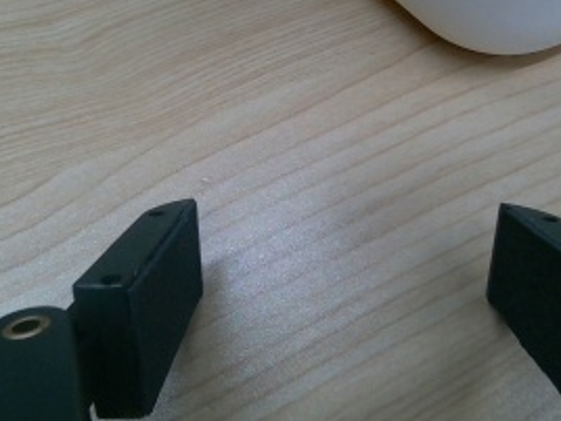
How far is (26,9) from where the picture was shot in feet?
0.516

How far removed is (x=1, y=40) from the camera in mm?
150

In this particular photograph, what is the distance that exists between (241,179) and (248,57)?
0.045m

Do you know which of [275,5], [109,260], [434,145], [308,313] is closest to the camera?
[109,260]

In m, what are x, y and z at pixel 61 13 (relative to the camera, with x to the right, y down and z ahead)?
(-0.074, -0.066, 0.156)

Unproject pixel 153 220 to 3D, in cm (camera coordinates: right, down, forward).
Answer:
(-2.3, 0.2, 8.5)

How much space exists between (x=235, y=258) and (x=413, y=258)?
1.71 inches

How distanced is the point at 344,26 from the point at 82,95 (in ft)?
0.279

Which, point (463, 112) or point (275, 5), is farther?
point (275, 5)

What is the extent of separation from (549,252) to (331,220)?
0.178 feet

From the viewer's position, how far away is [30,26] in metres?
0.153

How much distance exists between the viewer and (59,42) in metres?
0.149

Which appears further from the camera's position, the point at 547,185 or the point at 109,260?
the point at 547,185

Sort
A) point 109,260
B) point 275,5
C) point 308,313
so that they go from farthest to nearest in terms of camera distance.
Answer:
point 275,5
point 308,313
point 109,260

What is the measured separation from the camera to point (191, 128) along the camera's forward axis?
131 millimetres

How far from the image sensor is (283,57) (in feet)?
0.469

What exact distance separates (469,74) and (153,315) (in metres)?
0.118

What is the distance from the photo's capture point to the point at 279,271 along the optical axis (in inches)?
4.31

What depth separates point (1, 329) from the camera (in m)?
0.065

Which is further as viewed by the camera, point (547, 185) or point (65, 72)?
point (65, 72)

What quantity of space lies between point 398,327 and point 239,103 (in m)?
0.077

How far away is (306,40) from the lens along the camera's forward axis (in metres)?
0.146

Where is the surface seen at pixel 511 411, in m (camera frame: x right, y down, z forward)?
(0.048, 0.042, 0.093)
